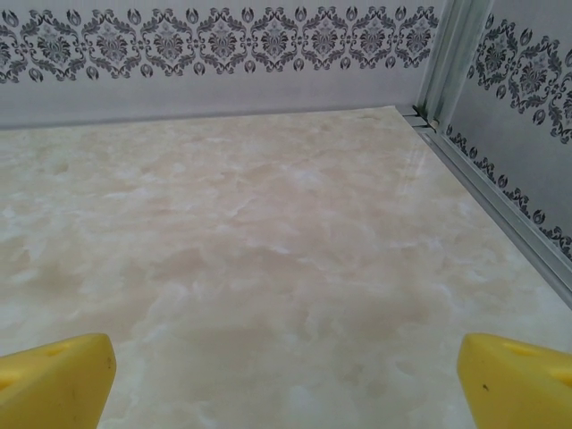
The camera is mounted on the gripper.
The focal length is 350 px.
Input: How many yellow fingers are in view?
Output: There are two yellow fingers in view.
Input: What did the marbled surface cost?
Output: Can't tell from the photo.
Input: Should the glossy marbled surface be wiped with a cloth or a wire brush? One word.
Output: Cloth
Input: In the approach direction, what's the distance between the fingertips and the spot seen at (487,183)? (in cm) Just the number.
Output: 31.3
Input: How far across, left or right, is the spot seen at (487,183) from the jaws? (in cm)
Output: right by 23.5
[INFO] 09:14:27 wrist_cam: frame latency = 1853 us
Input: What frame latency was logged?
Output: 1853 us
